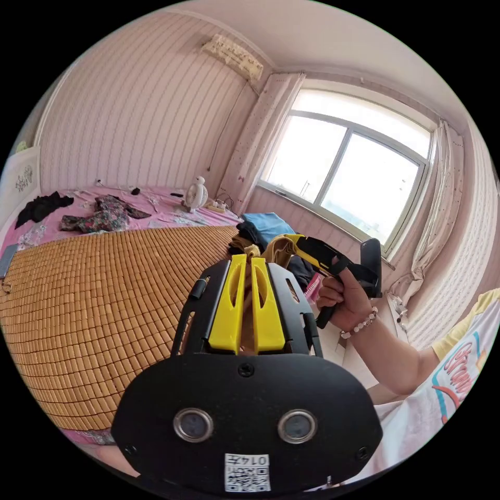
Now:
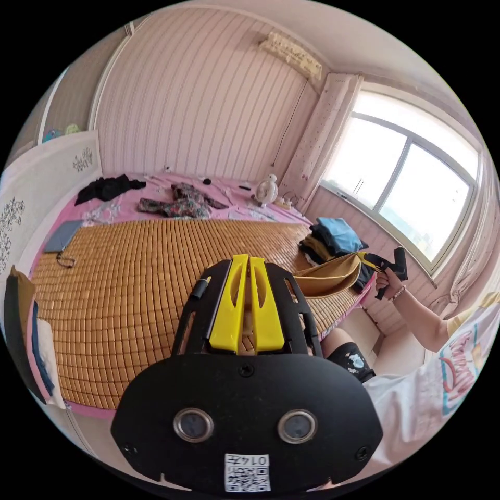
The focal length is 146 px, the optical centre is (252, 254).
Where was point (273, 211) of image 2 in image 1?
[204, 216]
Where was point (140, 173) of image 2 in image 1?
[72, 188]
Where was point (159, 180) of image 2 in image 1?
[87, 194]
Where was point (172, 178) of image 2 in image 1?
[100, 192]
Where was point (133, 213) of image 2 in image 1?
[55, 233]
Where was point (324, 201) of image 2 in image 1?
[263, 201]
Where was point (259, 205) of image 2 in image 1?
[188, 211]
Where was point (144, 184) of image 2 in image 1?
[72, 200]
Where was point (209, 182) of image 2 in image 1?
[137, 192]
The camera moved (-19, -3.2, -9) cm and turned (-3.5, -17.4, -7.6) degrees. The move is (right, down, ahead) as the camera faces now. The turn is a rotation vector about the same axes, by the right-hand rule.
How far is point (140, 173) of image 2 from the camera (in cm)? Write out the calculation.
Same point in image 1: (72, 188)
Lens distortion: too large to triangulate
Depth ≈ 119.8 cm
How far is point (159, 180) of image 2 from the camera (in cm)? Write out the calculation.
Same point in image 1: (87, 194)
Lens distortion: too large to triangulate
Depth ≈ 113.6 cm
